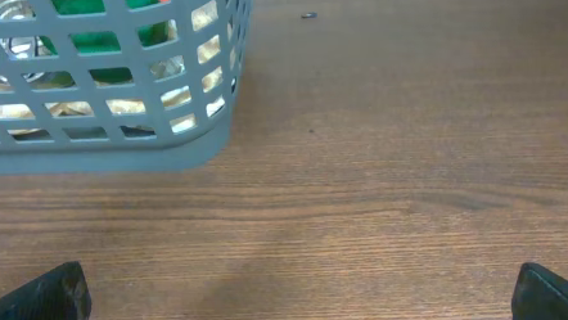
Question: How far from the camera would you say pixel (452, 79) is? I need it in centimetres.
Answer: 36.7 cm.

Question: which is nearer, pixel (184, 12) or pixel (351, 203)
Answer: Pixel (184, 12).

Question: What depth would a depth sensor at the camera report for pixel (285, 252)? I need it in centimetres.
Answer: 26.2 cm.

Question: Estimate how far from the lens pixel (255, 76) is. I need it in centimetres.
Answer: 39.0 cm.

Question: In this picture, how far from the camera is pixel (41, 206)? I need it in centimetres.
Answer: 30.1 cm.

